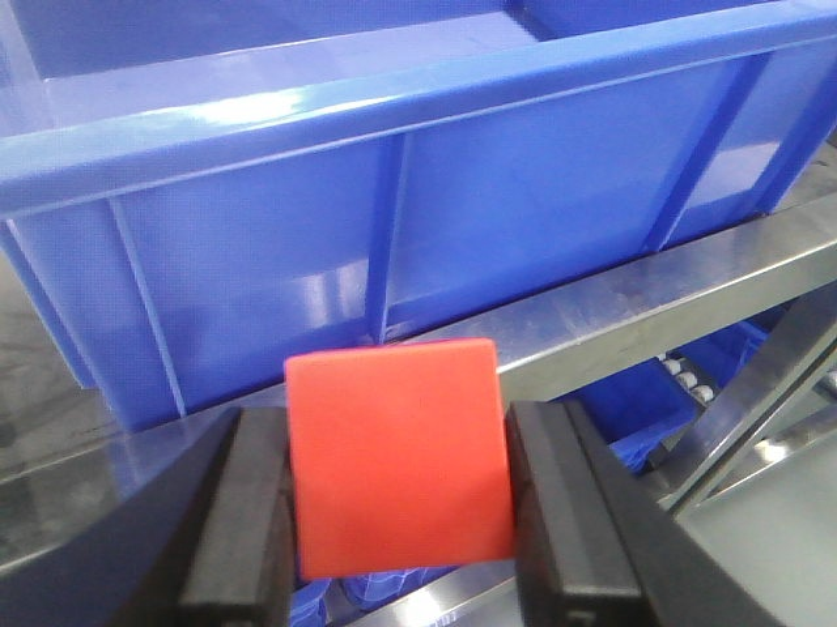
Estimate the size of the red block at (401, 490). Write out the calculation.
Real span ≈ 3.6 cm
Opposite edges: (387, 347), (409, 568)
Span in pixels = sqrt((409 - 387)^2 + (568 - 347)^2) = 222 px
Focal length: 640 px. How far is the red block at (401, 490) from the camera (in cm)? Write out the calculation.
Depth = focal length * real span / span in pixels = 640 * 3.6 / 222 = 10.4 cm
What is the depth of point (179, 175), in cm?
20.1
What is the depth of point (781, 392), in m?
0.689
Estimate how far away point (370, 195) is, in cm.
26.0
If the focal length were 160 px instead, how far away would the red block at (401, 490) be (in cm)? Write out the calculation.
Depth = focal length * real span / span in pixels = 160 * 3.6 / 222 = 2.6 cm
